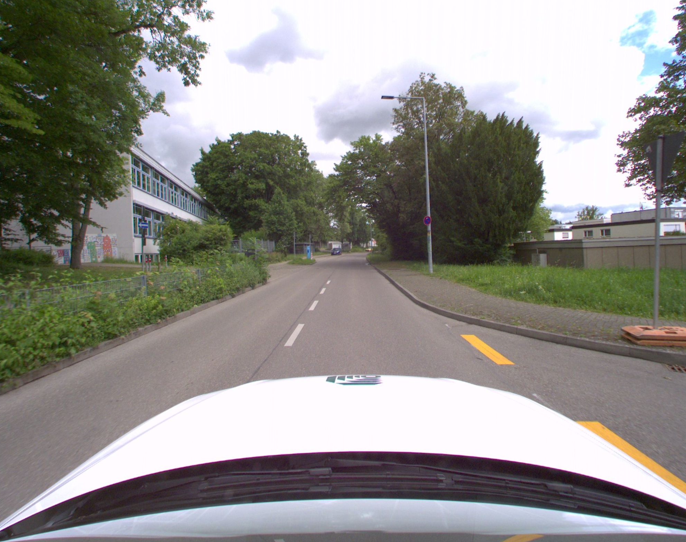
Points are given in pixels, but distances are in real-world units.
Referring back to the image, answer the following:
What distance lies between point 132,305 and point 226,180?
47.2 m

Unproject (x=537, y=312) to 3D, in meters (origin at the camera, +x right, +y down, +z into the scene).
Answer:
(4.00, 0.84, 6.88)

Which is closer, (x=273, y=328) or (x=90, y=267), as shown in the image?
(x=273, y=328)

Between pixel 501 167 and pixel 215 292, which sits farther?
pixel 501 167

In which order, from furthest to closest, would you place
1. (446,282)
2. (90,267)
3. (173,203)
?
(173,203)
(90,267)
(446,282)

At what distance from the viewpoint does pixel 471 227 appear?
58.4ft

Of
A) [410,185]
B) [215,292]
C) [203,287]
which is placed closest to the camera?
[203,287]

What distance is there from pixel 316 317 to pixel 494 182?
43.6 feet

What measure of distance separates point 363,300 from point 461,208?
10895 mm

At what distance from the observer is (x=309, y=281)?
619 inches

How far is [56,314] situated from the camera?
14.8 ft

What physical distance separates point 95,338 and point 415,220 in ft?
87.4

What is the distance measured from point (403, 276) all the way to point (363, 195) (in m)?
13.2

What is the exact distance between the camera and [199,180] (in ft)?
170

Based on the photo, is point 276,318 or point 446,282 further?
point 446,282

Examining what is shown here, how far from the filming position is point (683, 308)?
21.1 feet

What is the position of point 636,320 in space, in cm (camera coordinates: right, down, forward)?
(530, 87, 601)

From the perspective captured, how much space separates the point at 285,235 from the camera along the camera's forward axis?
39.4m

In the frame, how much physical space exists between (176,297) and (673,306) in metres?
10.4

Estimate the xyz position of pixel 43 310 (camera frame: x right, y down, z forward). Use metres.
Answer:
(-4.00, 0.52, 4.60)

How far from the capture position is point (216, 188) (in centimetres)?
5163

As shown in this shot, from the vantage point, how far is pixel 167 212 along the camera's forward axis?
3445 centimetres

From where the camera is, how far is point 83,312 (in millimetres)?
4996
